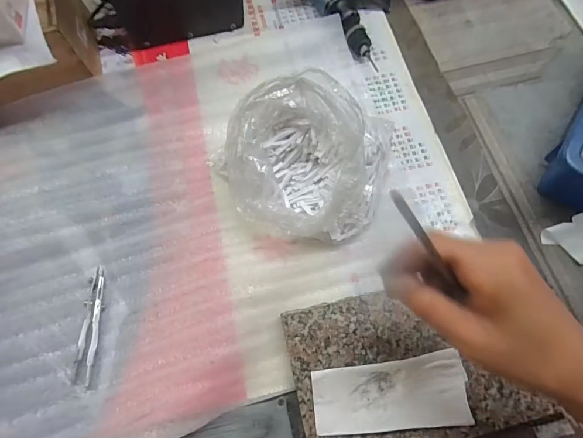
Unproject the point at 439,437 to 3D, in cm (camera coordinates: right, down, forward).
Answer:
(12.3, 18.2, 29.1)

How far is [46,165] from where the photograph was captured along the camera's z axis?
40.1cm

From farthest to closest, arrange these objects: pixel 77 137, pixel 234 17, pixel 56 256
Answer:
pixel 234 17 → pixel 77 137 → pixel 56 256

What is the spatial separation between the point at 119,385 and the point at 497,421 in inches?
13.17

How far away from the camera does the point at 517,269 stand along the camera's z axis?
0.183m

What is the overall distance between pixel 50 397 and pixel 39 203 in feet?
0.655

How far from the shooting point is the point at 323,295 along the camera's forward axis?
35.5 centimetres

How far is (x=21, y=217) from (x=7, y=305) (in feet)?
0.304

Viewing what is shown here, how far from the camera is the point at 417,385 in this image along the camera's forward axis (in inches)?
11.92

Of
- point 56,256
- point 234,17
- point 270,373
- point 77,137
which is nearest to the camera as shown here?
point 270,373

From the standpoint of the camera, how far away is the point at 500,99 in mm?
450

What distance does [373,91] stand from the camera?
45.1 centimetres

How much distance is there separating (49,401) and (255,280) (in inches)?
8.67

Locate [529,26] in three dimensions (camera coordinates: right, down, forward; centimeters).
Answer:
(33.5, -27.1, 49.2)

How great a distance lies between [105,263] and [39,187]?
118 mm

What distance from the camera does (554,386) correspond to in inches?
7.29

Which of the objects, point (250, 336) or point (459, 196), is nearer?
point (250, 336)

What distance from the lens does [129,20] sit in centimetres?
44.8

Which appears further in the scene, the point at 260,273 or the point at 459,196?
the point at 459,196

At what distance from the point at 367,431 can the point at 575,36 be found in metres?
0.576

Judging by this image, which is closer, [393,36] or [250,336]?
[250,336]

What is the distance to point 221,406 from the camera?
0.312 m

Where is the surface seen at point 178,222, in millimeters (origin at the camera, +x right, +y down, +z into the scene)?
(-125, 4, 387)
